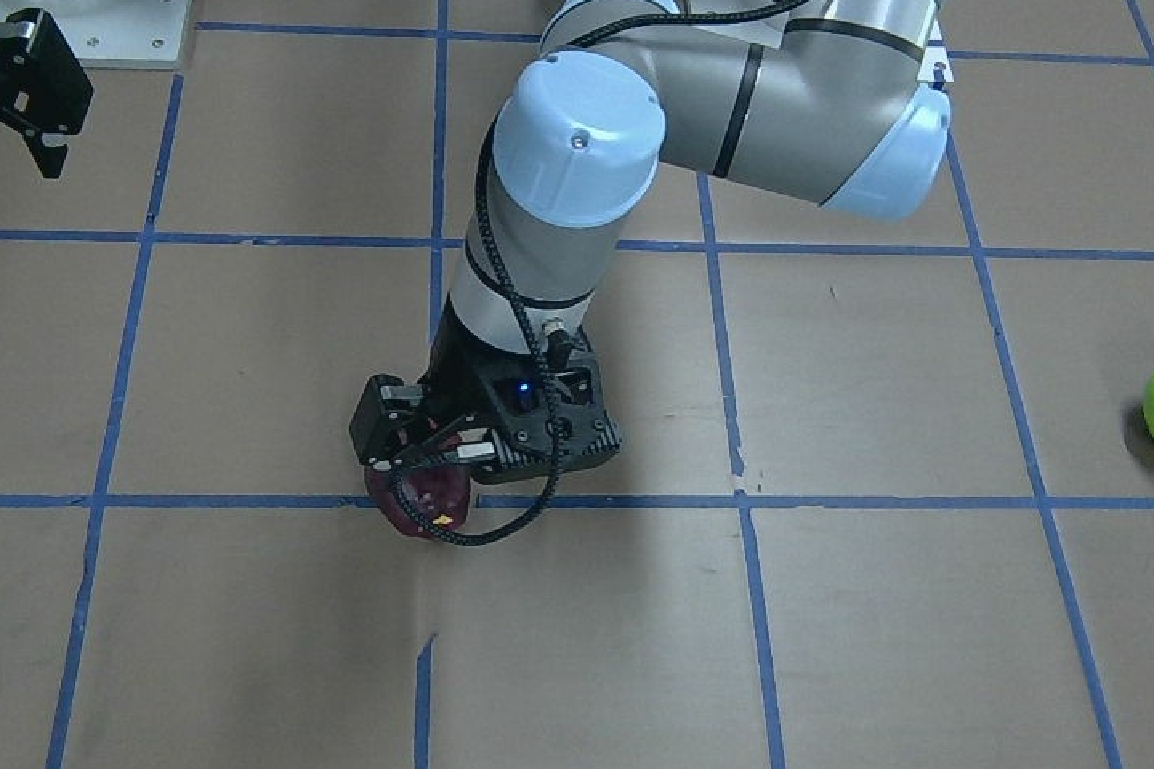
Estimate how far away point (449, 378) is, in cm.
64.0
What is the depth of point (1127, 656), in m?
0.82
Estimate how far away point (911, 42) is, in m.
0.58
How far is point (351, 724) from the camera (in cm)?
76.9
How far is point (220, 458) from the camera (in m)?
0.86
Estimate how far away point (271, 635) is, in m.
0.80
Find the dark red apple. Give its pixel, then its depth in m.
(441, 494), 0.785 m
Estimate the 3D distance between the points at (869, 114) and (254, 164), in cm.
60.0
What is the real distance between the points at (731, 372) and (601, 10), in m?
0.40
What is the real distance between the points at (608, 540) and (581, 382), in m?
0.26
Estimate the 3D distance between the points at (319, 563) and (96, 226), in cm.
36.5
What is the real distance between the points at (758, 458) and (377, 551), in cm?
30.5
